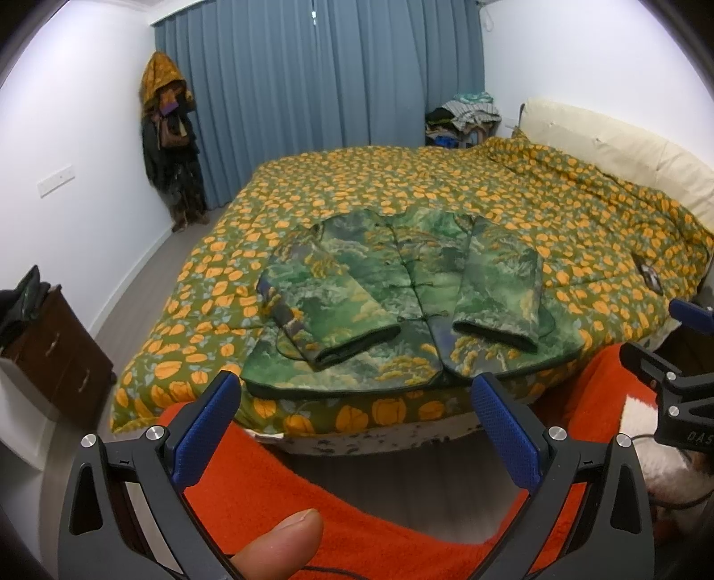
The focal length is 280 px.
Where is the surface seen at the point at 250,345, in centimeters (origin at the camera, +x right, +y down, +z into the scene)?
(-18.3, 8.6, 45.1)

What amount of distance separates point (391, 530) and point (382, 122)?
2.69 metres

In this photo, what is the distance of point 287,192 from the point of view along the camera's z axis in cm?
108.6

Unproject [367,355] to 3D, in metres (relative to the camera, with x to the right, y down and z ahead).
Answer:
(0.018, 0.081, 0.372)

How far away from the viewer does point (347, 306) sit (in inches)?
16.97

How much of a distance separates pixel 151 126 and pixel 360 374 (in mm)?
2482

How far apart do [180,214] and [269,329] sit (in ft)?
7.93

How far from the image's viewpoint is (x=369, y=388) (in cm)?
32.2

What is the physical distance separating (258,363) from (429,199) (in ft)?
2.76

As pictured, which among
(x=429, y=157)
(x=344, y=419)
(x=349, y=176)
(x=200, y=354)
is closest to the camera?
(x=344, y=419)

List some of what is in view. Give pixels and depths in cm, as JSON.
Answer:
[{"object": "orange garment", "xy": [313, 491], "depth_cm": 23.7}, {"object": "bed", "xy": [558, 210], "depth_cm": 86.3}]

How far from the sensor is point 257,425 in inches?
12.96

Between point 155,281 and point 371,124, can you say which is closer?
point 155,281

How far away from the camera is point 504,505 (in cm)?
52.3

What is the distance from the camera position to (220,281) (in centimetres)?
61.0

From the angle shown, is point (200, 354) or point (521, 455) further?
point (200, 354)

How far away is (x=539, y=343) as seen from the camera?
362 mm

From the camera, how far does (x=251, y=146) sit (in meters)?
2.17
